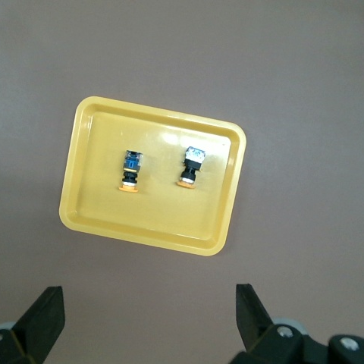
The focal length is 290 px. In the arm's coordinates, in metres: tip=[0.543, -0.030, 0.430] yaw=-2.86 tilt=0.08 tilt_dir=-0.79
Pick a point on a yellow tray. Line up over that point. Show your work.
Yellow tray: pixel (145, 224)
Where the gripper would land: (169, 202)
Offset right in the picture ≈ -0.051 m
Offset up in the picture ≈ -0.047 m
Picture right, in the arm's axes = (cos(yaw), sin(yaw)) = (cos(-2.86), sin(-2.86)) = (-0.961, -0.278)
Picture up, in the arm's axes = (-sin(yaw), cos(yaw)) = (0.278, -0.961)
Move = offset right · picture right + offset up · picture up = -0.051 · (-0.961, -0.278) + (-0.047) · (0.278, -0.961) = (0.036, 0.059) m
New position = tip + move = (0.543, -0.030) + (0.036, 0.059) = (0.579, 0.029) m
Length of the move = √(0.036² + 0.059²) = 0.069 m
Lined up before moving (within 0.02 m)? 0.069 ≥ 0.02, so no
